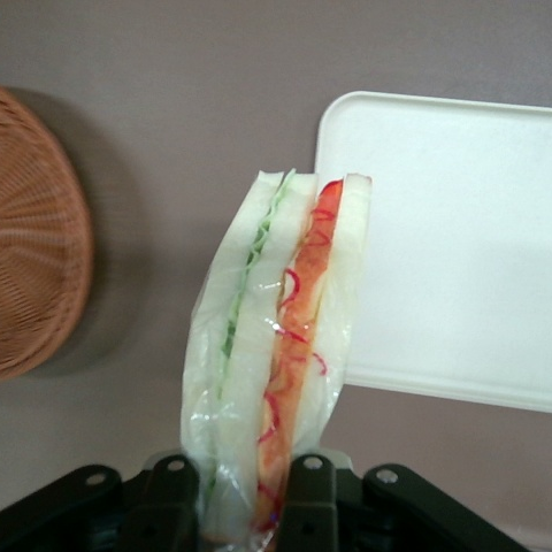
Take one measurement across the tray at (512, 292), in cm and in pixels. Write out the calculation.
Actual span: about 27.5 cm
Edges: (480, 402), (506, 105)
Apparent span = sqrt((506 - 480)^2 + (402 - 105)^2) = 298 px
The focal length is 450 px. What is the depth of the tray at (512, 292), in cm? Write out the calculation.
Depth = focal length * actual span / apparent span = 450 * 27.5 / 298 = 41.5 cm
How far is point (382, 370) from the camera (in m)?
0.442
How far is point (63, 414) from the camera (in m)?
0.504
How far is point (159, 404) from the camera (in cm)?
48.5
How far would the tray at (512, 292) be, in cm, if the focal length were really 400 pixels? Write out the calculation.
Depth = focal length * actual span / apparent span = 400 * 27.5 / 298 = 36.9 cm
